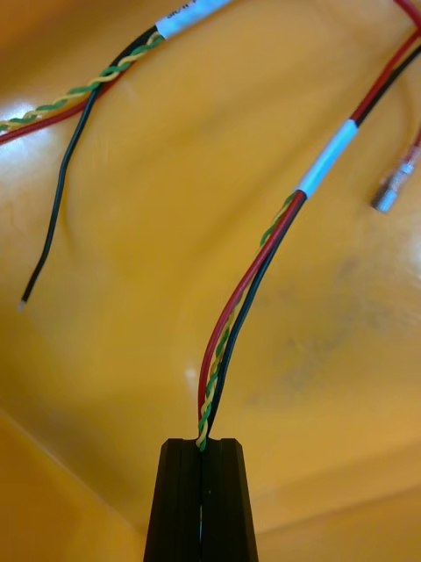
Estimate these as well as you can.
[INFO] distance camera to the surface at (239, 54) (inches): 3.8
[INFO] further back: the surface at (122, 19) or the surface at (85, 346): surface at (85, 346)
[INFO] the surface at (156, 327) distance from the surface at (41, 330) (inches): 1.8
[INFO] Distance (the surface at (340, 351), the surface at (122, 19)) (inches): 5.5
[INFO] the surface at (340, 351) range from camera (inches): 5.8
